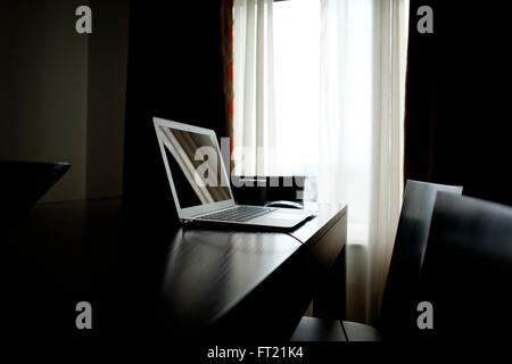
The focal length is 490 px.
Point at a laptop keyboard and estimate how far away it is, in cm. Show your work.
Location: (239, 213)
Edges: (199, 217), (274, 209)
Span in the image = sqrt((274 - 199)**2 + (217 - 209)**2) = 75 px
Real span ~ 15.9 cm
Depth = focal length * real span / span in the image = 490 * 15.9 / 75 = 103.9 cm
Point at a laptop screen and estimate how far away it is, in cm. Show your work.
Location: (195, 167)
Edges: (171, 127), (213, 201)
Span in the image = sqrt((213 - 171)**2 + (201 - 127)**2) = 85 px
Real span ~ 18.4 cm
Depth = focal length * real span / span in the image = 490 * 18.4 / 85 = 106.1 cm
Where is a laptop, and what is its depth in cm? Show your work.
Location: (209, 181)
Edges: (153, 121), (287, 229)
Span in the image = sqrt((287 - 153)**2 + (229 - 121)**2) = 172 px
Real span ~ 36.5 cm
Depth = focal length * real span / span in the image = 490 * 36.5 / 172 = 104.0 cm
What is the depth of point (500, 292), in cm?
47.3
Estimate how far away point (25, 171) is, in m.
0.746
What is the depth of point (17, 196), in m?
0.769
